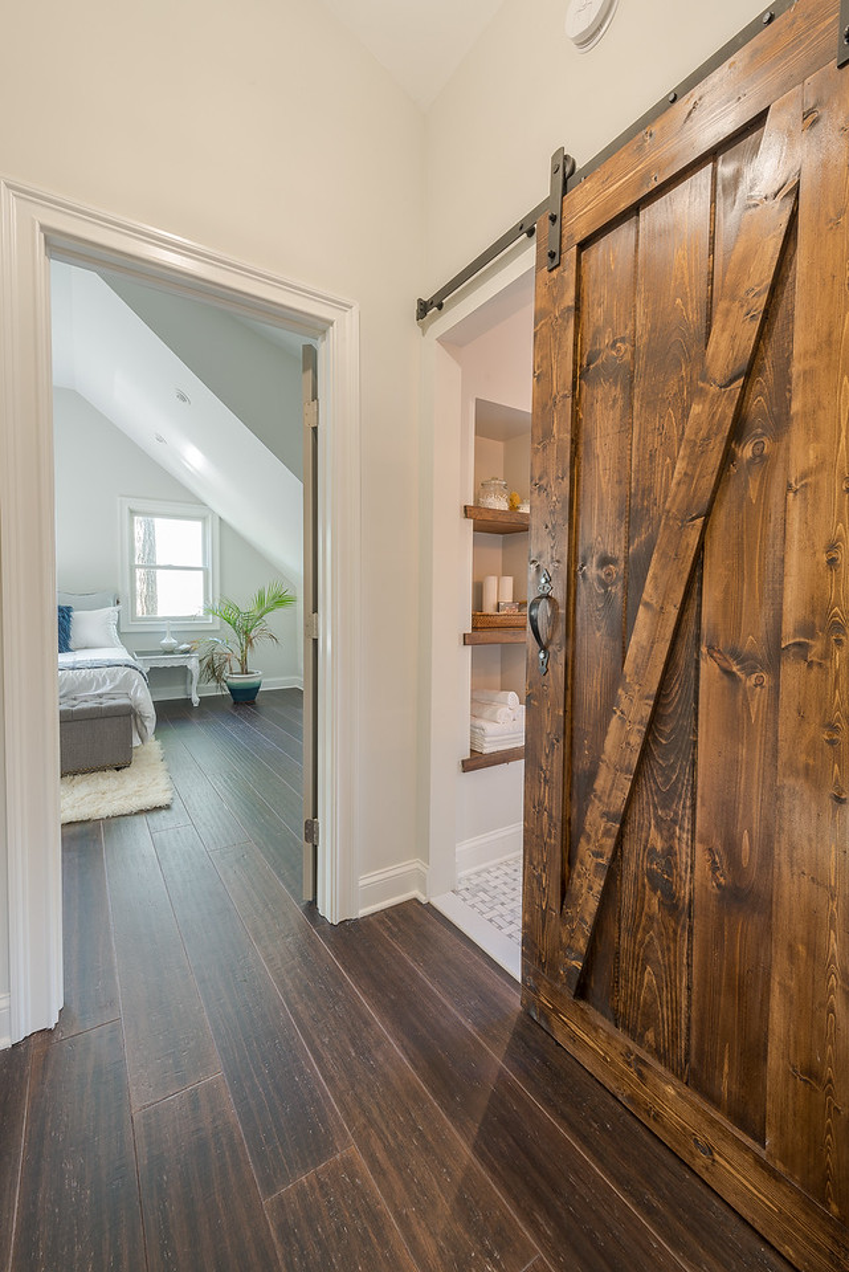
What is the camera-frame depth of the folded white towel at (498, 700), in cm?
236.9
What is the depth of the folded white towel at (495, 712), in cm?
231.2
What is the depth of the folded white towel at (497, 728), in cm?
226.4
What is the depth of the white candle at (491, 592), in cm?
241.6
